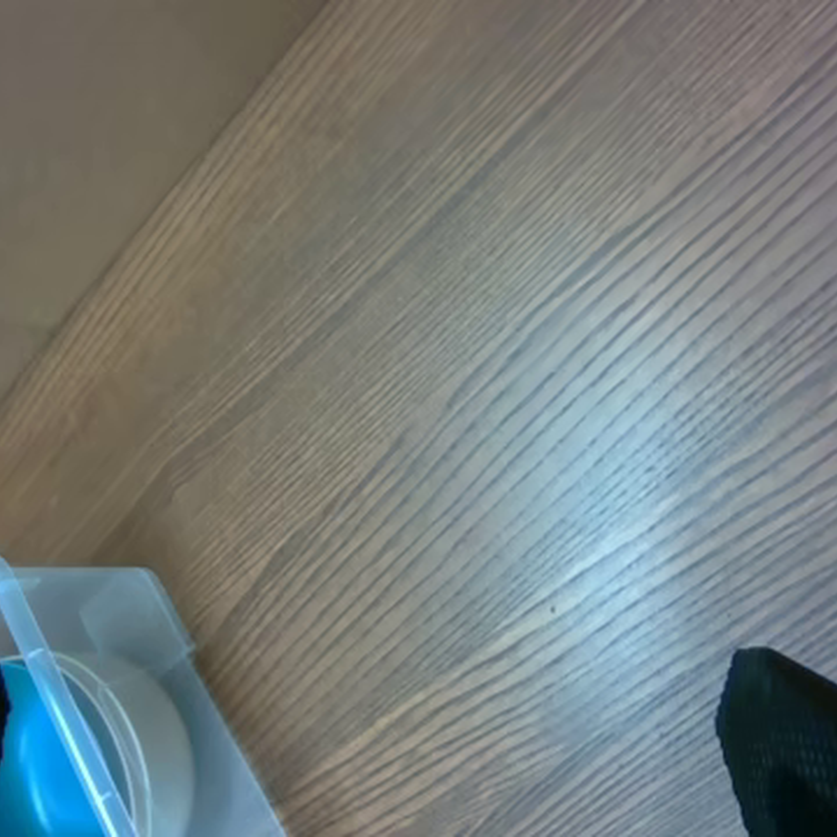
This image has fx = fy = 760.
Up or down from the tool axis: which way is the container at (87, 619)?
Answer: Down.
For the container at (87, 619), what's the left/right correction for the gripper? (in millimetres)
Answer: Left: 175 mm.
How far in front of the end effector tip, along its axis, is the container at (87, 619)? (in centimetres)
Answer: About 32.0 cm.
